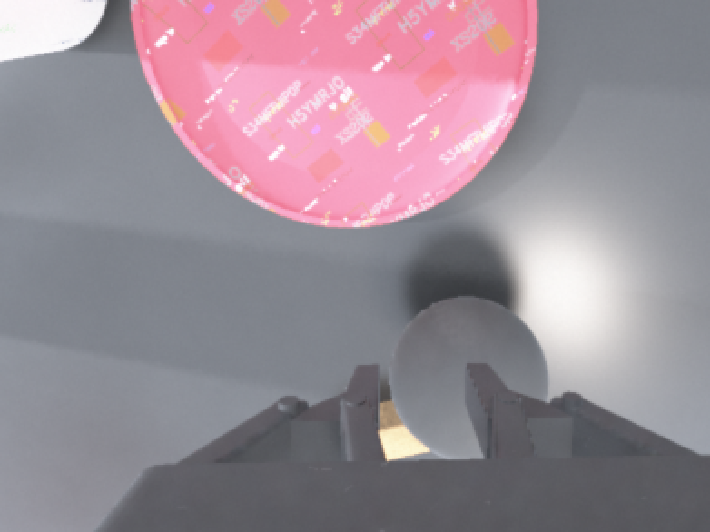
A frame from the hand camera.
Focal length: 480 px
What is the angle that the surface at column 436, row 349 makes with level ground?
64°
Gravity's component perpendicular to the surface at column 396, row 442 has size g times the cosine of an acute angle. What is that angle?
0°
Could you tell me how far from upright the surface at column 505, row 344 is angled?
20°
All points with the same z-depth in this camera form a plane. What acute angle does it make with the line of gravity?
57°
